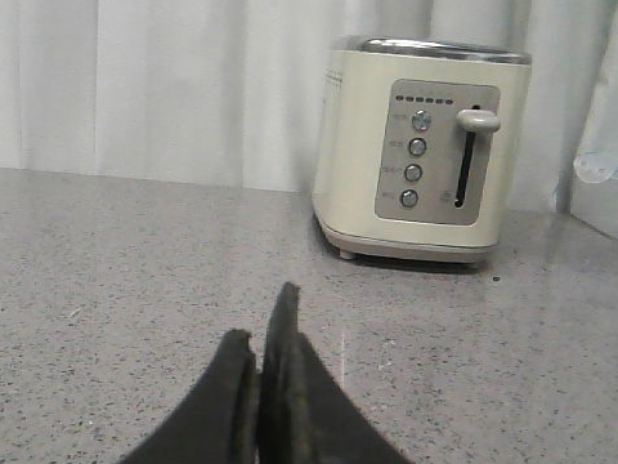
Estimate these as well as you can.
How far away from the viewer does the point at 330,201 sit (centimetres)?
Approximately 53.7cm.
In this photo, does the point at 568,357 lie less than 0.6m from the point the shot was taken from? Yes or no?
yes
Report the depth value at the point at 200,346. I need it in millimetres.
367mm, roughly.
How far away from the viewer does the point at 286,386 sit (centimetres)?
9.1cm or so.
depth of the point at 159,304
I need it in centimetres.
It's roughly 41.7cm from the lens.
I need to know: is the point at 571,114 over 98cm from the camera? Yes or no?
no
